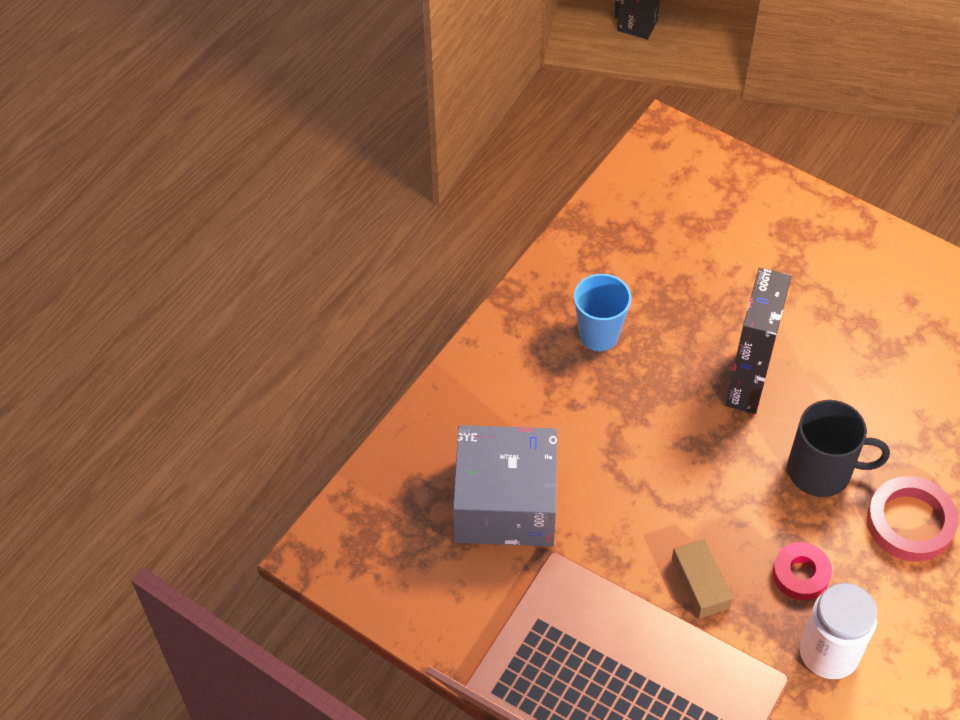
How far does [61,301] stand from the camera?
3140 millimetres

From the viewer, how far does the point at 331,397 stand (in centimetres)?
301.0

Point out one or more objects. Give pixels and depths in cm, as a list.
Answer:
- box (702, 578): 195.0 cm

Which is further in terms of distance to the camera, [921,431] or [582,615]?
[921,431]

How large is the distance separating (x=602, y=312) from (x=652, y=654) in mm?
499

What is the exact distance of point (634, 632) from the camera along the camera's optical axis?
76.02 inches

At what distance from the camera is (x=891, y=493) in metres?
2.019

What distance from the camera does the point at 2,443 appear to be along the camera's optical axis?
9.716ft

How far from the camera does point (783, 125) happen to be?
11.077 feet

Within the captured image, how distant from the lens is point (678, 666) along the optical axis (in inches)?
75.04

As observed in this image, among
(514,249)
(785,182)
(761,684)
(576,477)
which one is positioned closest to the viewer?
(761,684)

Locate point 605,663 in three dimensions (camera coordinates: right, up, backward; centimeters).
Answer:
(15.0, -36.2, -190.8)

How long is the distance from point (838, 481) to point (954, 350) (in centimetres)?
29.6

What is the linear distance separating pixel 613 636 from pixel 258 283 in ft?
4.765

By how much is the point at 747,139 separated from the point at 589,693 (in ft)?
5.753

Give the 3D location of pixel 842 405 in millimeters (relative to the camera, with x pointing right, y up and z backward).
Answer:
(454, -57, -2004)

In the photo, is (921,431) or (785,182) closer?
(921,431)

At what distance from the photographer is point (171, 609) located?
173.2 cm
